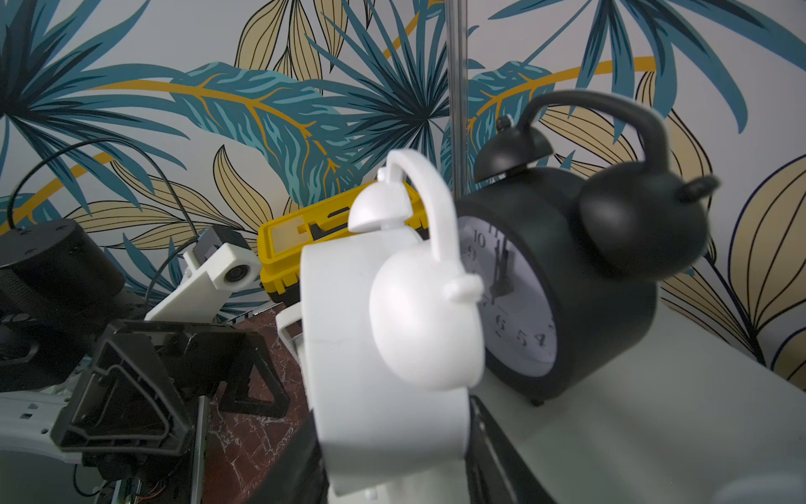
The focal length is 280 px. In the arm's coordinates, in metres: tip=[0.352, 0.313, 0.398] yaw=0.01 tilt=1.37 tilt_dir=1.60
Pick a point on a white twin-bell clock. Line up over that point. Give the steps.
White twin-bell clock: pixel (383, 370)
Where the gripper would land: (398, 410)
Offset right in the image ~ -0.001 m
Offset up in the image ~ -0.004 m
Image right, in the arm's axes = (cos(yaw), sin(yaw)) = (cos(0.01), sin(0.01)) = (1.000, 0.010)
Image up, in the arm's axes = (-sin(yaw), cos(yaw)) = (-0.010, 1.000)
Move = offset right * image right + offset up * image up = -0.001 * (1.000, 0.010) + (-0.004) * (-0.010, 1.000) = (-0.001, -0.004) m
Goal = tip + move = (0.352, 0.313) + (-0.001, -0.004) = (0.351, 0.309) m
Distance to move = sqrt((-0.001)**2 + (-0.004)**2) = 0.004 m
Lined up before the move (within 0.02 m)? 0.004 < 0.02, so yes
